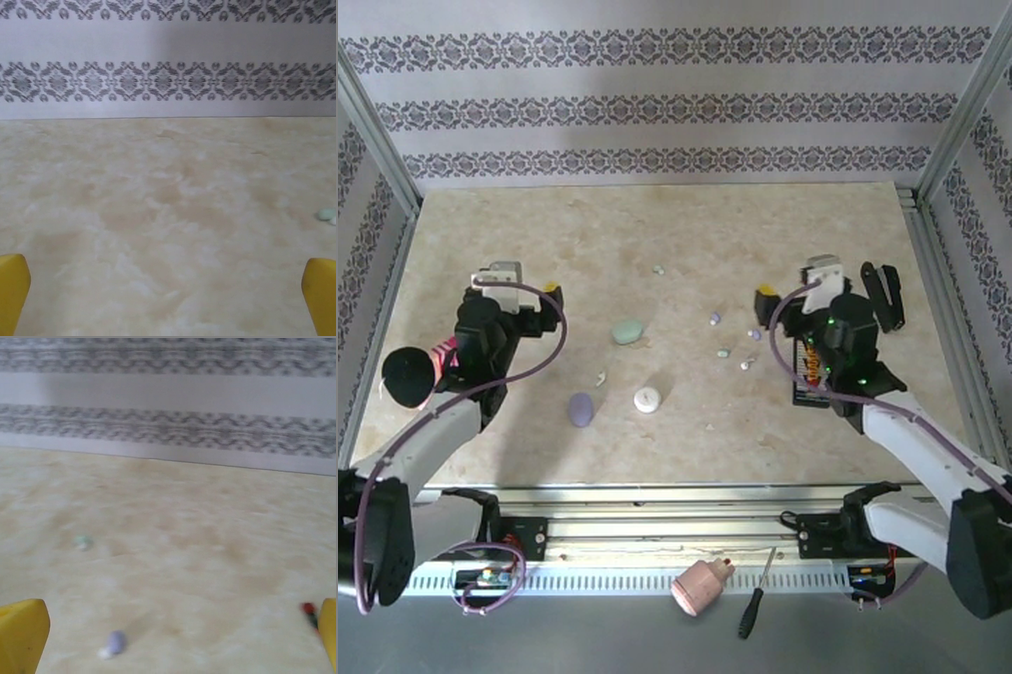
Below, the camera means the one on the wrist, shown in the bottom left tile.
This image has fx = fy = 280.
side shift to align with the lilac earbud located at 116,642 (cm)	6.8 left
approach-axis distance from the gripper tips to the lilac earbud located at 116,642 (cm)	12.4
